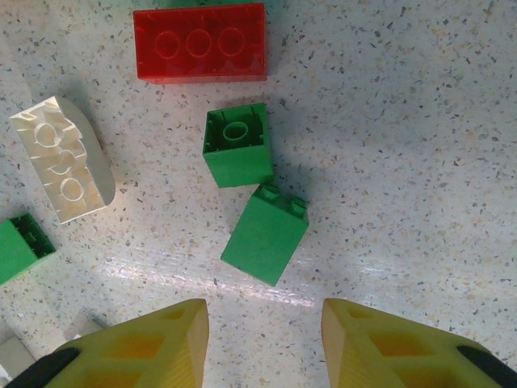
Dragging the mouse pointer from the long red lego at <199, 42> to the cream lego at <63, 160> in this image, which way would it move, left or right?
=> Left
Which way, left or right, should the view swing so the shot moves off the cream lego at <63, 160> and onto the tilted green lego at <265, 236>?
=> Right
